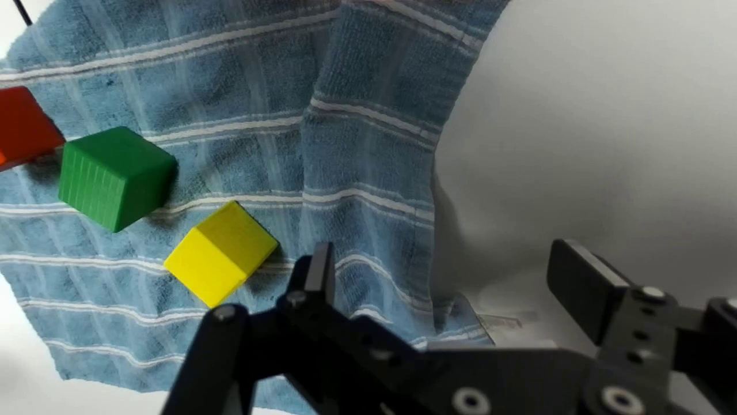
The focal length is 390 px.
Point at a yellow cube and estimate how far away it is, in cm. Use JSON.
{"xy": [226, 246], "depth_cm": 27.1}
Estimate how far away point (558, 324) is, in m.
0.281
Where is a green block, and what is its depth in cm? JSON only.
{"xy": [118, 169], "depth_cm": 26.5}
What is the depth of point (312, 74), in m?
0.248
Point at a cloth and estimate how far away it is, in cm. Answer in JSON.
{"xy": [292, 94], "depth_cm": 25.7}
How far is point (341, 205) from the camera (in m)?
0.236
